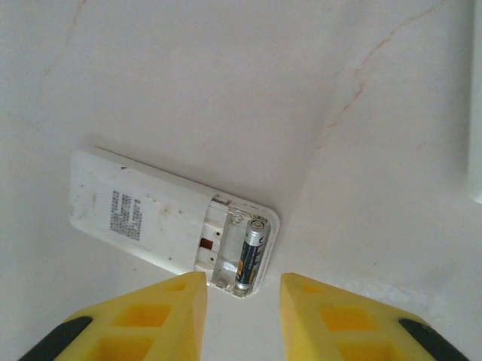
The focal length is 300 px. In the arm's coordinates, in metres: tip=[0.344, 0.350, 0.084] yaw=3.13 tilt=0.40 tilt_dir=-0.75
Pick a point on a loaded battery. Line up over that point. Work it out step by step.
Loaded battery: at (251, 251)
Where the gripper would land: (279, 223)
Gap right in the image ≈ -0.011 m
Gap up in the image ≈ -0.011 m
Image right, in the arm's axes = (cos(yaw), sin(yaw)) = (cos(3.13), sin(3.13)) = (-1.000, 0.012)
Image up, in the arm's axes = (-sin(yaw), cos(yaw)) = (-0.012, -1.000)
Move = gap right * image right + gap up * image up = -0.011 * (-1.000, 0.012) + (-0.011) * (-0.012, -1.000) = (0.011, 0.011) m
Goal = tip + move = (0.344, 0.350) + (0.011, 0.011) = (0.355, 0.361) m
Length of the move = sqrt(0.011^2 + 0.011^2) = 0.016 m
Already lined up (within 0.02 m)? 0.016 < 0.02, so yes
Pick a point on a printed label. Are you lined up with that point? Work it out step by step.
Printed label: at (120, 214)
Where the gripper would land: (279, 223)
Gap right in the image ≈ -0.088 m
Gap up in the image ≈ -0.001 m
Image right, in the arm's axes = (cos(yaw), sin(yaw)) = (cos(3.13), sin(3.13)) = (-1.000, 0.012)
Image up, in the arm's axes = (-sin(yaw), cos(yaw)) = (-0.012, -1.000)
Move = gap right * image right + gap up * image up = -0.088 * (-1.000, 0.012) + (-0.001) * (-0.012, -1.000) = (0.088, 0.000) m
Goal = tip + move = (0.344, 0.350) + (0.088, 0.000) = (0.432, 0.350) m
Length of the move = sqrt(0.088^2 + 0.000^2) = 0.088 m
Lined up (within 0.02 m)? 0.088 >= 0.02, so no
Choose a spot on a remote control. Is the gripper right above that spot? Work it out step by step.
Remote control: at (169, 226)
Where the gripper would land: (279, 223)
Gap right in the image ≈ -0.056 m
Gap up in the image ≈ -0.005 m
Image right, in the arm's axes = (cos(yaw), sin(yaw)) = (cos(3.13), sin(3.13)) = (-1.000, 0.012)
Image up, in the arm's axes = (-sin(yaw), cos(yaw)) = (-0.012, -1.000)
Move = gap right * image right + gap up * image up = -0.056 * (-1.000, 0.012) + (-0.005) * (-0.012, -1.000) = (0.056, 0.004) m
Goal = tip + move = (0.344, 0.350) + (0.056, 0.004) = (0.400, 0.354) m
Length of the move = sqrt(0.056^2 + 0.004^2) = 0.056 m
Lined up (within 0.02 m)? 0.056 >= 0.02, so no
